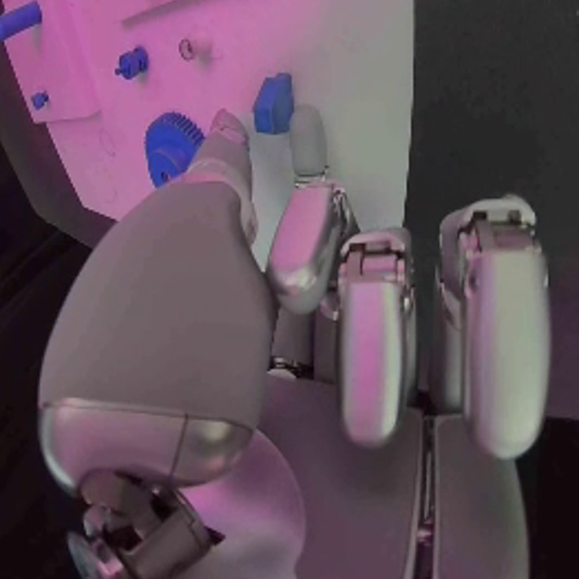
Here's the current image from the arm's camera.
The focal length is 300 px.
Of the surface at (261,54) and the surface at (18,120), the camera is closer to the surface at (261,54).
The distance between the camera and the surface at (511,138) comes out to 10.8 centimeters.
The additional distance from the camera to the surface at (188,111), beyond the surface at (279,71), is 3.8 centimeters.
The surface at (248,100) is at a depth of 14.6 centimeters.
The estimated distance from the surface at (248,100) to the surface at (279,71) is 2.5 centimeters.
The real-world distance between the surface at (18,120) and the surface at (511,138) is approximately 55.2 centimeters.
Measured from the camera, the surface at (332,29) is 10.7 centimeters away.
